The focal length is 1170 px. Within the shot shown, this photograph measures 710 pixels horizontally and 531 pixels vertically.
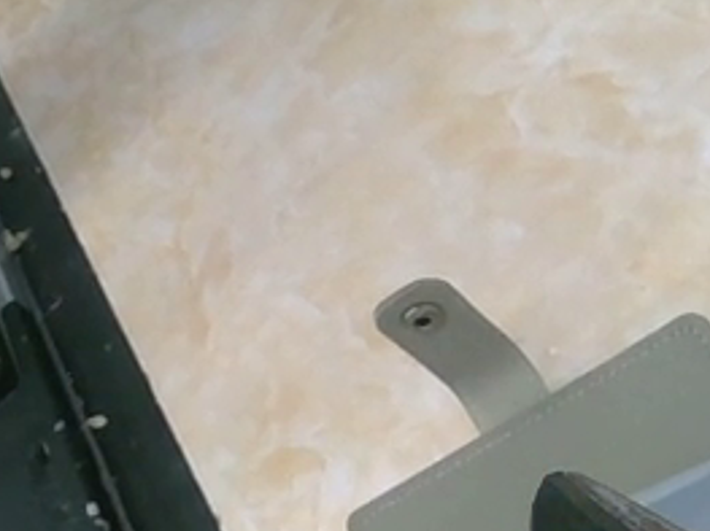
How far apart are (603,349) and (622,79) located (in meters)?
0.094

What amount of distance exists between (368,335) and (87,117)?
0.221m

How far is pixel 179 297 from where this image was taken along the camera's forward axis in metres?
0.431

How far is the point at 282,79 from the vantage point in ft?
1.533

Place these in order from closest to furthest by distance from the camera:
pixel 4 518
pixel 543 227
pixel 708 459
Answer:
pixel 708 459
pixel 543 227
pixel 4 518

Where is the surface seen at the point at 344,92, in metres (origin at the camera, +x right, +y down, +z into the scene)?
(-0.005, -0.064, 0.443)

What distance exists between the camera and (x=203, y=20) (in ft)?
1.706

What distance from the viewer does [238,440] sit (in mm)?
379

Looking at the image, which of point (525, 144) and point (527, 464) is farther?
point (525, 144)

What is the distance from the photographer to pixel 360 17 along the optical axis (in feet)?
1.518

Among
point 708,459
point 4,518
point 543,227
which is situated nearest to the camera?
point 708,459

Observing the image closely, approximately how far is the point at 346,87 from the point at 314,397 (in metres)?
0.131

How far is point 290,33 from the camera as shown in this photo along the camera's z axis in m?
0.482

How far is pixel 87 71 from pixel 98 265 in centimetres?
12.8

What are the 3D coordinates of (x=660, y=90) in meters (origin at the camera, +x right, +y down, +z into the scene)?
(0.090, -0.052, 0.366)

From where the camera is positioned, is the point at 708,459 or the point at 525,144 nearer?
the point at 708,459

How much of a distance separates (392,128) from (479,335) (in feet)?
0.452

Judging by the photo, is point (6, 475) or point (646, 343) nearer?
point (646, 343)

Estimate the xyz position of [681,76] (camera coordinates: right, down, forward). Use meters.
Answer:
(0.096, -0.056, 0.364)

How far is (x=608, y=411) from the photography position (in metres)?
0.288

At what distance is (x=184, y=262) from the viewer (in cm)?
44.0

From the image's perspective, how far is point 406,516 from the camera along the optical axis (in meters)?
0.300

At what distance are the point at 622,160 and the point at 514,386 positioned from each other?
8.8 centimetres
